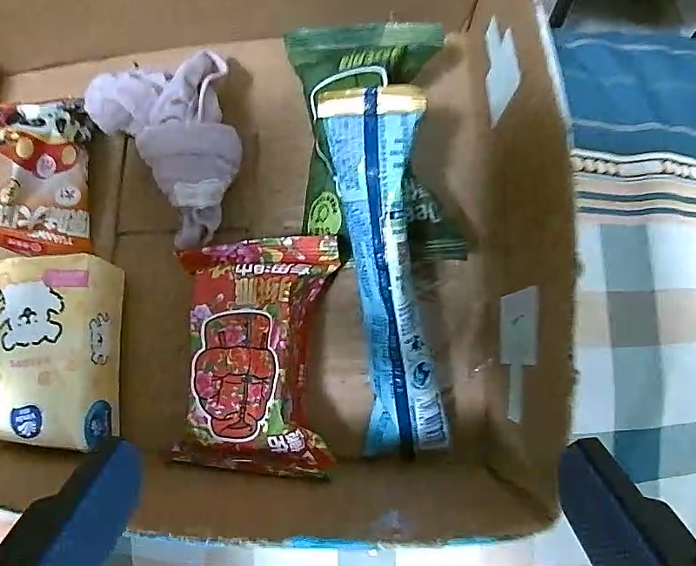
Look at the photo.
nearer the camera? point [368, 232] or the orange snack bag at [34, 184]
Reply in plain English.
Point [368, 232], by the look of it.

If I drew a straight line from the blue packet at [391, 276] to the green packet at [351, 66], how long would it be? Reply in plain English.
approx 10.0 cm

camera to the crumpled lilac cloth at [181, 136] distance pls
Reply in plain English.
That's 24.1 cm.

distance the crumpled lilac cloth at [181, 136] and the open cardboard box at [533, 259]
Reply in plain English.
I get 16.7 cm.

If I'm looking through this camera, how far away is the beige tissue pack at [51, 348]? Reply in plain English.
It's 21.9 cm away.

Which of point [667, 539] and the red packet at [251, 348] is at the greater distance from the camera? Reply in plain English.
The red packet at [251, 348], by depth.

